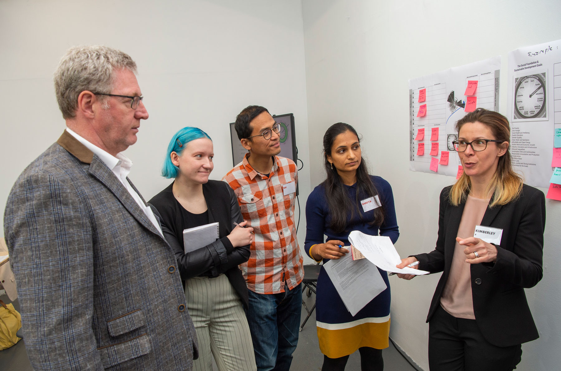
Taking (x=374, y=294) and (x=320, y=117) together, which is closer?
(x=374, y=294)

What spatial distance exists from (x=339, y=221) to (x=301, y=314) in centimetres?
195

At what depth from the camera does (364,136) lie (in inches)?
104

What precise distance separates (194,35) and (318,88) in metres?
1.53

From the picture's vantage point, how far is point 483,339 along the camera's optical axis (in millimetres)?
1206

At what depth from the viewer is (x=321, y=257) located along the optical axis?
5.47ft

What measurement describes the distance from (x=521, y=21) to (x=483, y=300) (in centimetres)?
118

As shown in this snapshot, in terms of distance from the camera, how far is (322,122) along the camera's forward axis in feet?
11.7

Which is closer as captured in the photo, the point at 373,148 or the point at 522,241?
the point at 522,241

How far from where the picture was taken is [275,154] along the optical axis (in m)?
1.84

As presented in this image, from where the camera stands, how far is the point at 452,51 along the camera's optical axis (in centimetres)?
171

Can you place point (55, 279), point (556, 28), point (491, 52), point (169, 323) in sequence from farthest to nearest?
point (491, 52) → point (556, 28) → point (169, 323) → point (55, 279)

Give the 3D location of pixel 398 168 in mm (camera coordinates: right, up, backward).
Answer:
(866, 126, -2297)

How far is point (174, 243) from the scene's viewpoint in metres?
1.42

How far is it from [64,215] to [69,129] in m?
0.28

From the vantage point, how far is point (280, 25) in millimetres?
3781

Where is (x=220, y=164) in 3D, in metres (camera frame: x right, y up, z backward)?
(-0.74, 0.25, -3.84)

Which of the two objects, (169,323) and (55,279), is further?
(169,323)

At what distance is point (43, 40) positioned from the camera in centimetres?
326

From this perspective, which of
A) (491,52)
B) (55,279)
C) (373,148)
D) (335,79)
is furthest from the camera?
(335,79)

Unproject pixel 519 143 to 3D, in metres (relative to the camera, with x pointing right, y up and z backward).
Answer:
(1.07, 0.19, -1.39)

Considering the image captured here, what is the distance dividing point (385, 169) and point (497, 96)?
3.45 feet

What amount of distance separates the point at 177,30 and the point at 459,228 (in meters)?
3.45
